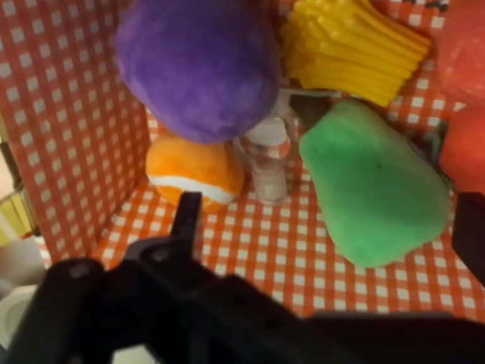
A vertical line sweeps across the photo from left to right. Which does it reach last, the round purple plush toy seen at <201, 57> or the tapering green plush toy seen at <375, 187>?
The tapering green plush toy.
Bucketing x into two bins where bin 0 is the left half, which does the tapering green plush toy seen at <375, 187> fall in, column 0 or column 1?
Column 1.
